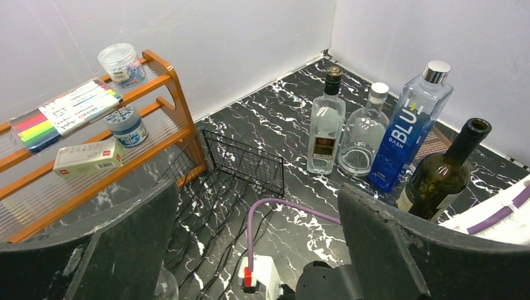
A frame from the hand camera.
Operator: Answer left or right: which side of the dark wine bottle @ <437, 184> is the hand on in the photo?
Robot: left
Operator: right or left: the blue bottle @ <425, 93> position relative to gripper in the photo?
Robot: right
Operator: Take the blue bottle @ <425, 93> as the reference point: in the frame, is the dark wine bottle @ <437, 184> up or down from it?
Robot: down
